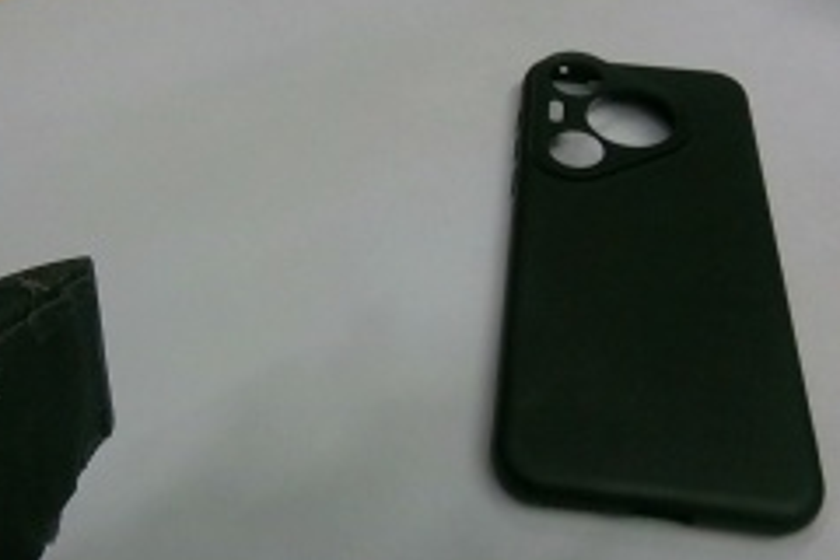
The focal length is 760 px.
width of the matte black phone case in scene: 0.08 m.
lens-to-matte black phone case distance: 0.19 m.
